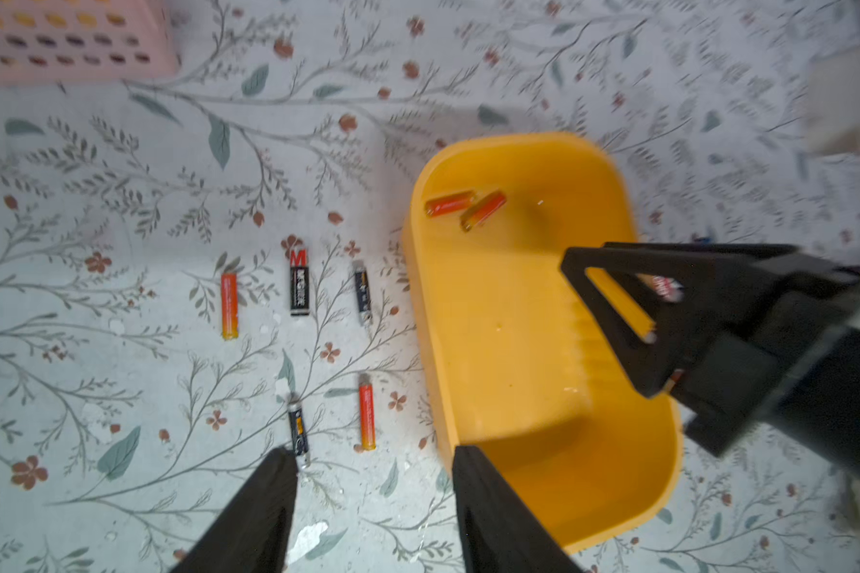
(1) What's the horizontal offset of the thin orange battery at <481, 211> from the tool tip in this view? I need it in centimeters.
Solution: 7.9 right
(2) Along the gripper's pointing direction, would the thin orange battery at <481, 211> lie beyond a 30 cm advance? Write 1 for yes and 0 for no.
Solution: 0
(3) Report the thin orange battery at <481, 211>'s offset above or below the gripper's aim line in the tool frame. I need it in centimeters.
Solution: 1.5 up
